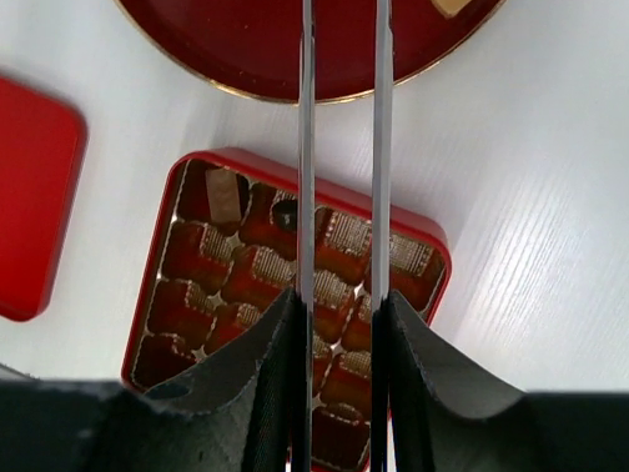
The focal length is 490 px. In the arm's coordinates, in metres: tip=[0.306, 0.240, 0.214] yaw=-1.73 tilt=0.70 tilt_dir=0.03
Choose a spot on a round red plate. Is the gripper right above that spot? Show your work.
Round red plate: pixel (234, 35)
Where the gripper would land: (390, 211)
Gap right in the picture ≈ -0.107 m
Gap up in the picture ≈ 0.117 m
Picture right, in the arm's axes = (cos(yaw), sin(yaw)) = (cos(-1.73), sin(-1.73)) = (-0.159, -0.987)
Picture up, in the arm's axes = (-sin(yaw), cos(yaw)) = (0.987, -0.159)
Move = gap right × picture right + gap up × picture up = -0.107 × (-0.159, -0.987) + 0.117 × (0.987, -0.159) = (0.132, 0.087) m
Goal = tip + move = (0.306, 0.240) + (0.132, 0.087) = (0.438, 0.327) m
Distance to move = √(0.132² + 0.087²) = 0.158 m
Lined up (within 0.02 m)? 0.158 ≥ 0.02, so no
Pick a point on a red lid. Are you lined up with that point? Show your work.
Red lid: pixel (18, 141)
Where the gripper would land: (390, 211)
Gap right in the picture ≈ -0.282 m
Gap up in the picture ≈ 0.046 m
Picture right, in the arm's axes = (cos(yaw), sin(yaw)) = (cos(-1.73), sin(-1.73)) = (-0.159, -0.987)
Picture up, in the arm's axes = (-sin(yaw), cos(yaw)) = (0.987, -0.159)
Move = gap right × picture right + gap up × picture up = -0.282 × (-0.159, -0.987) + 0.046 × (0.987, -0.159) = (0.090, 0.271) m
Goal = tip + move = (0.306, 0.240) + (0.090, 0.271) = (0.396, 0.511) m
Distance to move = √(0.090² + 0.271²) = 0.286 m
Lined up (within 0.02 m)? 0.286 ≥ 0.02, so no
